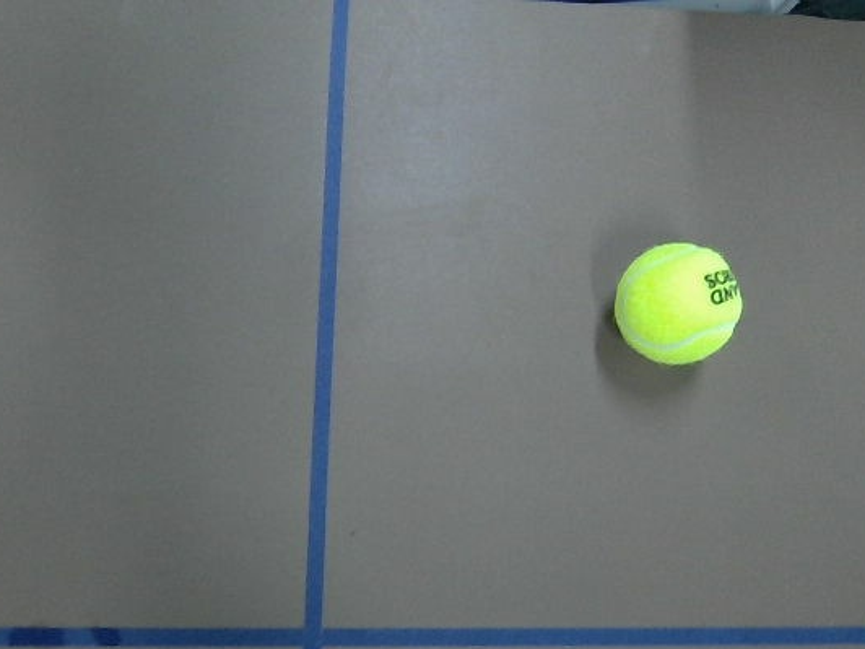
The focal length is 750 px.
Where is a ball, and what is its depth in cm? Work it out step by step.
Pixel: (680, 304)
Edge pixels: (615, 303), (742, 303)
Size in pixels = 742 − 615 = 127 px
Actual size ≈ 6.6 cm
Distance from the camera = focal length × actual size ÷ size in pixels = 750 × 6.6 ÷ 127 = 39.0 cm
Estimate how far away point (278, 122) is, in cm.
46.6
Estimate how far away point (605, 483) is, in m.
0.442
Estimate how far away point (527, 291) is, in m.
0.458
